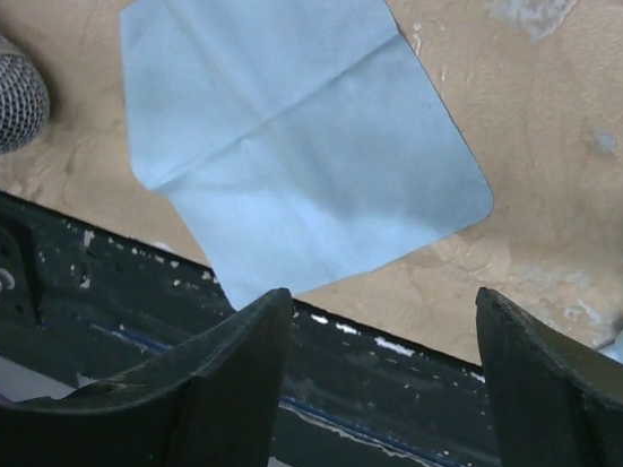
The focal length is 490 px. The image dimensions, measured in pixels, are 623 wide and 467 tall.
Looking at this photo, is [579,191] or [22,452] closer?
[22,452]

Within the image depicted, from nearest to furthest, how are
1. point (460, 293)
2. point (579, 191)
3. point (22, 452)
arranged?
point (22, 452)
point (579, 191)
point (460, 293)

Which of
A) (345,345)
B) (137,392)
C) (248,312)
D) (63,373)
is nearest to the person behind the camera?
(137,392)

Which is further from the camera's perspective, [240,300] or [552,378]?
[240,300]

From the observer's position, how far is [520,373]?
98mm

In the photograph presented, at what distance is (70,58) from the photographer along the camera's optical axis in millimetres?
227

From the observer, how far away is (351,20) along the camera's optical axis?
0.547 feet

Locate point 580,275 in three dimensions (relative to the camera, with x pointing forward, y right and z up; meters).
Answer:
(0.170, 0.100, -0.015)

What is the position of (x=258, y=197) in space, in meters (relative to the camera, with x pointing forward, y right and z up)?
(0.217, -0.022, 0.016)

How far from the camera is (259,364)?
11.9 centimetres

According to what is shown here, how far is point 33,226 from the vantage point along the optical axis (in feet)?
0.949

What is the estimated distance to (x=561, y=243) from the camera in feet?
0.550

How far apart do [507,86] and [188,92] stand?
0.124 metres

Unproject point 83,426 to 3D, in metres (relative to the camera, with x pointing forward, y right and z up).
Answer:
(0.055, -0.024, -0.020)

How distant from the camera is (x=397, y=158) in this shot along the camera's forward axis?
7.13 inches

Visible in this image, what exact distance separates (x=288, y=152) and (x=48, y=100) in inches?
4.42

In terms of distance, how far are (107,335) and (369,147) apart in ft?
0.668

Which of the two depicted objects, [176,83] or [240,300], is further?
[240,300]

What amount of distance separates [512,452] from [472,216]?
0.094m

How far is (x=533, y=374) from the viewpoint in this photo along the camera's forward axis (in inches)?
3.51

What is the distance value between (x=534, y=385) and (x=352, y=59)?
12.6cm

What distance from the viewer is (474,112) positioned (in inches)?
6.37

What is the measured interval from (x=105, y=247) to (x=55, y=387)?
0.145m
